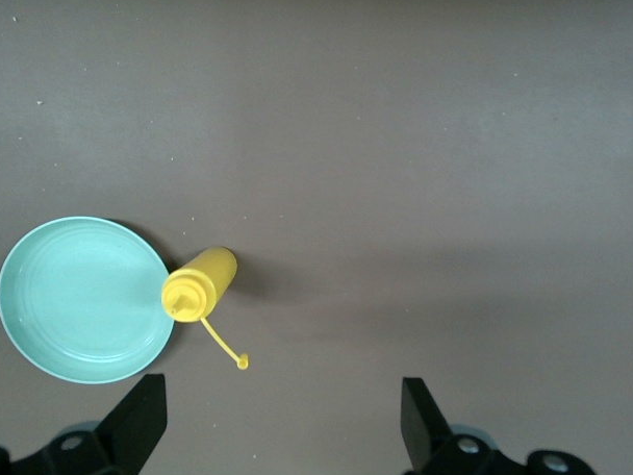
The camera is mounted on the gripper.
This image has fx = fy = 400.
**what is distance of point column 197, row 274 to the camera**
Roughly 13.8 in.

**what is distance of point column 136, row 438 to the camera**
Roughly 4.9 in.

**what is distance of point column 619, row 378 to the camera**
Roughly 21.0 in.

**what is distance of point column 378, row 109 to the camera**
Roughly 18.4 in.

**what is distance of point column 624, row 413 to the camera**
Roughly 21.3 in.

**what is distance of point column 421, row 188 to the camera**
Roughly 19.0 in.

